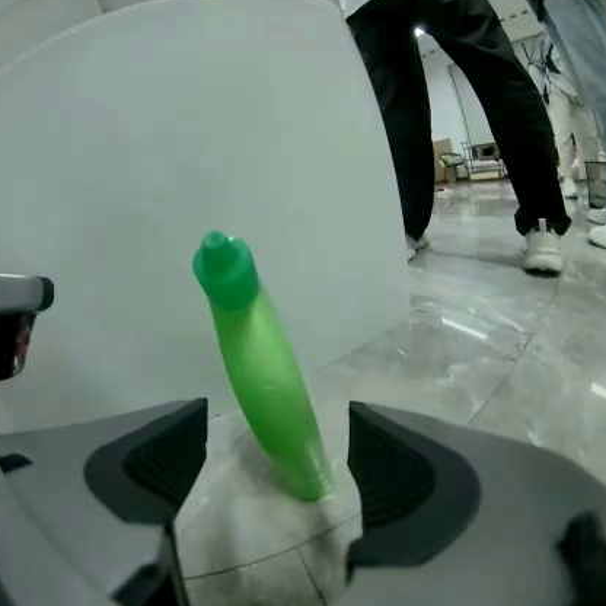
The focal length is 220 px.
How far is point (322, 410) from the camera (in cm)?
25.9
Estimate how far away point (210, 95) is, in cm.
18.0
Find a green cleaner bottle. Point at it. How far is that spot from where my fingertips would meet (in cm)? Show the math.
Where the fingertips would meet: pixel (260, 398), depth ≈ 10.7 cm
Green cleaner bottle: pixel (261, 359), depth ≈ 11.4 cm
Forward = object depth - fingertip depth = 11.4 - 10.7 = 0.7 cm
Right of the fingertips ≈ 0.0 cm
Down from the fingertips ≈ -1.9 cm
Distance = √(forward² + right² + down²) = √(0.7² + 0.0² + (-1.9)²) = 2.0 cm
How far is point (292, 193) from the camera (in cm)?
24.1
